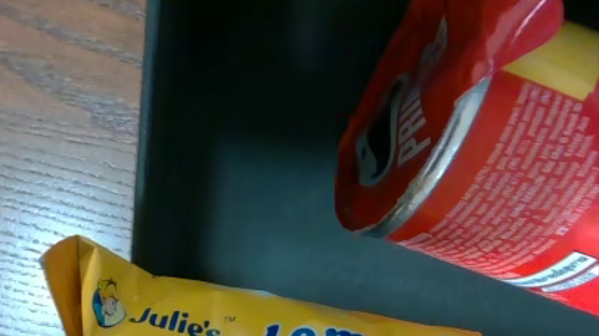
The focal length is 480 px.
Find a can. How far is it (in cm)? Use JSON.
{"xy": [518, 156], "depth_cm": 9.4}
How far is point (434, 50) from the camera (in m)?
0.111
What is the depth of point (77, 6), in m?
0.152
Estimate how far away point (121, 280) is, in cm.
8.3
